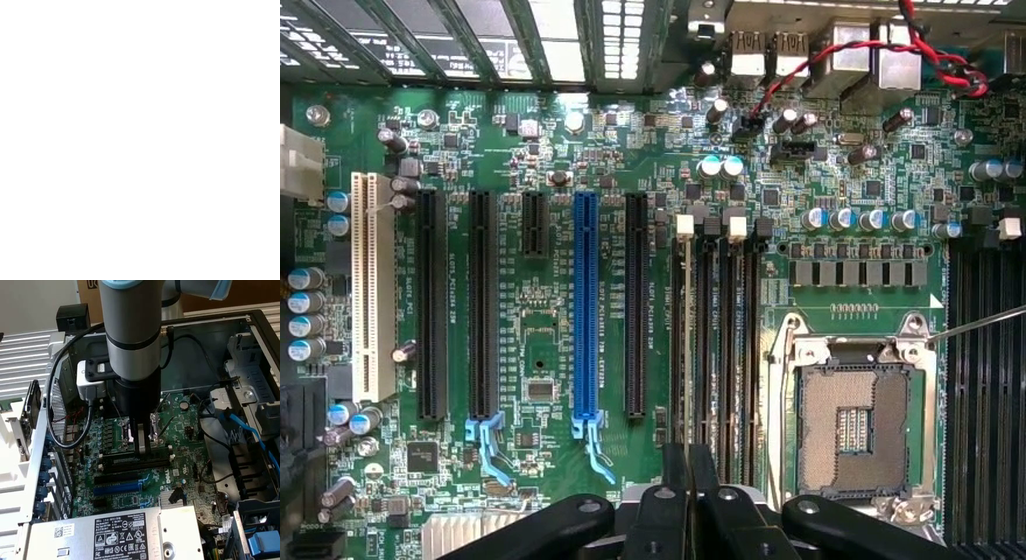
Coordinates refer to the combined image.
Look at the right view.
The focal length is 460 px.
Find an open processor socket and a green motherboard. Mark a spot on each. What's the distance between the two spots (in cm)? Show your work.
Open processor socket: at (854, 420), depth ~ 20.1 cm
Green motherboard: at (549, 350), depth ~ 19.2 cm
Offset across the image ~ 13.7 cm
Depth offset = 20.1 - 19.2 = 0.9 cm
Straight-line distance = sqrt(offset across the image**2 + depth offset**2) = sqrt(13.7**2 + 0.9**2) = 13.7 cm
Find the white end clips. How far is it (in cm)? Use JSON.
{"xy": [684, 223], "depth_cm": 17.6}
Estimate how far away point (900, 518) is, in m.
0.200
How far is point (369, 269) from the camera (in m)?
0.171
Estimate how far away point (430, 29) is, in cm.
14.9
